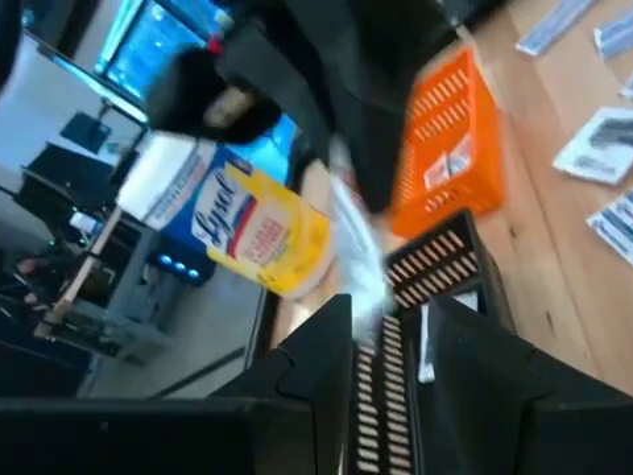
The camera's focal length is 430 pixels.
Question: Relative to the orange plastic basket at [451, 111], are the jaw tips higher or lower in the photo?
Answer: Lower

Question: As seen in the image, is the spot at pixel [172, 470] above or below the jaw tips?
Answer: Below

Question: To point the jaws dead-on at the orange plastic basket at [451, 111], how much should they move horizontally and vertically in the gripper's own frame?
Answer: 0.085 m right and 0.033 m up

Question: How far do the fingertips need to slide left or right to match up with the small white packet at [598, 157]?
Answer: 0.152 m right

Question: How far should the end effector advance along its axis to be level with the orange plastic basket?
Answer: Roughly 0.340 m

